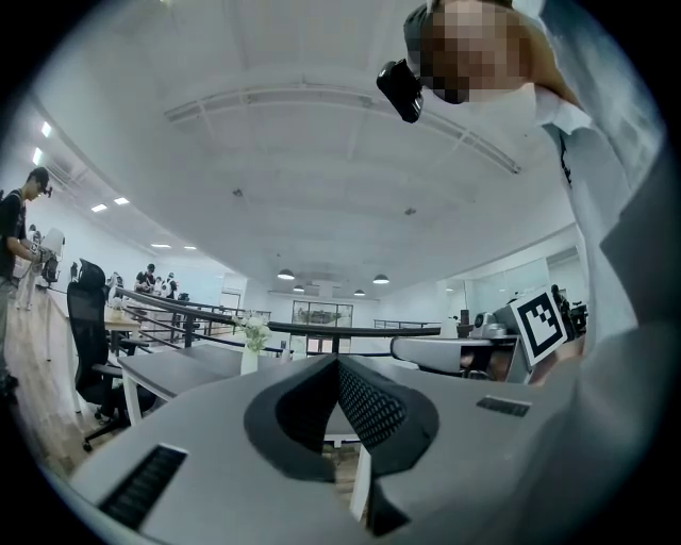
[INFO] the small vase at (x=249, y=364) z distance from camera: 59.8 centimeters
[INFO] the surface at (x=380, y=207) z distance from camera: 374.1 centimeters
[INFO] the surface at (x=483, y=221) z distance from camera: 275.5 centimeters
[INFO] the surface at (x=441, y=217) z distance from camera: 383.0 centimeters
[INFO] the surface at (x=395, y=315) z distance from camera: 681.4 centimeters
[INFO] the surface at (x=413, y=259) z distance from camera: 547.0 centimeters
